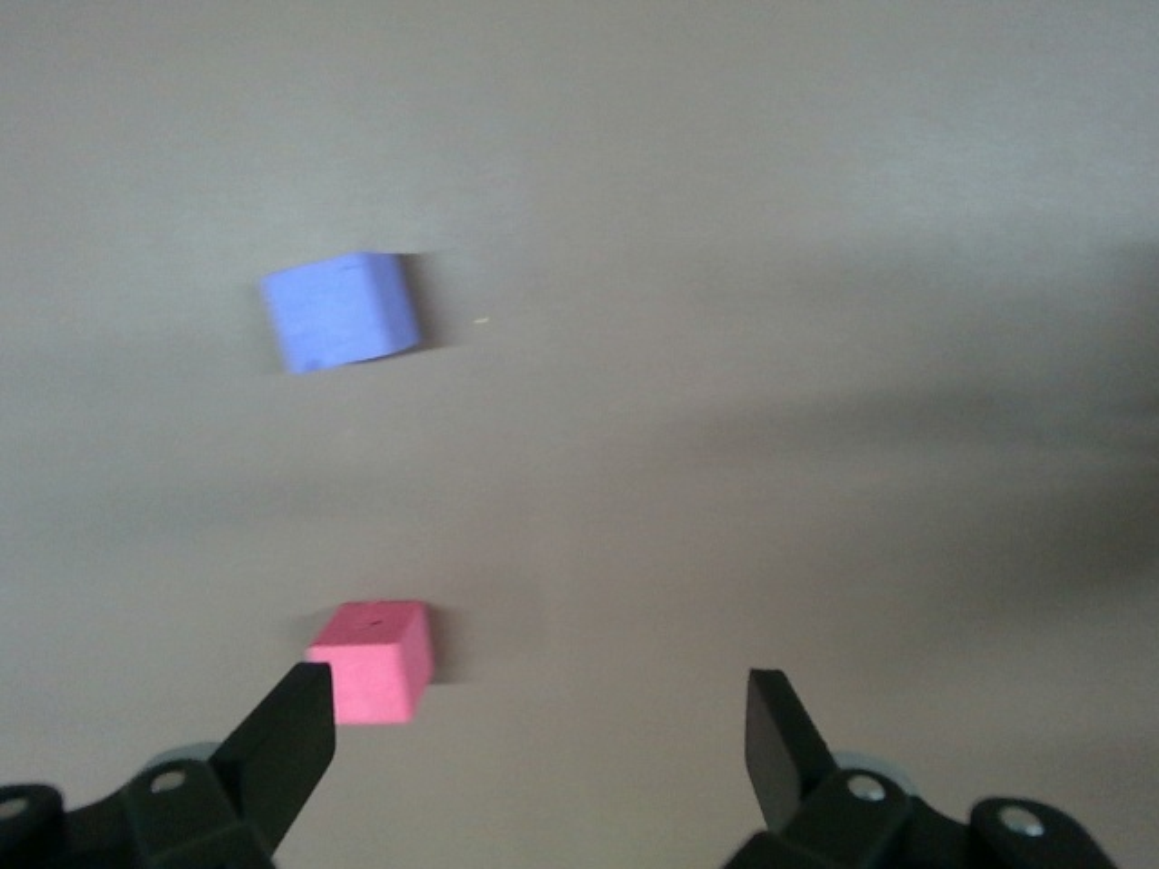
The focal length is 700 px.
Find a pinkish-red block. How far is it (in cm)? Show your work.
Pixel: (375, 661)
Edge pixels: (369, 601), (369, 723)
Span in pixels = 723 - 601 = 122 px
Physical span ≈ 8.1 cm
Distance from the camera = focal length * physical span / span in pixels = 700 * 8.1 / 122 = 46.5 cm
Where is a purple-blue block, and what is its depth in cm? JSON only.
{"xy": [339, 312], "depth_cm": 39.7}
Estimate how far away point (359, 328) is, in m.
0.399
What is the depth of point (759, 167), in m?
0.420
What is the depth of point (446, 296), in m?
0.450
